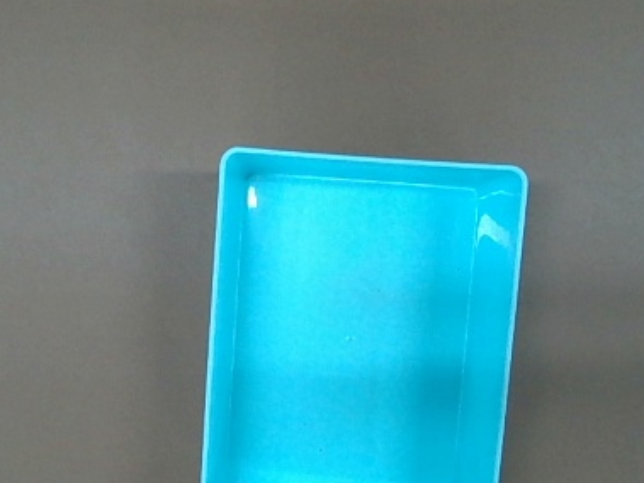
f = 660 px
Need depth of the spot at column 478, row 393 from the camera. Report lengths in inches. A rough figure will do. 23 inches
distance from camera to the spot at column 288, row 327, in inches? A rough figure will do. 24 inches
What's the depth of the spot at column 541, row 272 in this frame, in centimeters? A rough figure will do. 63 centimeters
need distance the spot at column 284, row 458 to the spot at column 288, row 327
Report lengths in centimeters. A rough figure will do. 13 centimeters
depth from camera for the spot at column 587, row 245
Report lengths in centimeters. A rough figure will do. 63 centimeters
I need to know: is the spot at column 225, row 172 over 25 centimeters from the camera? Yep
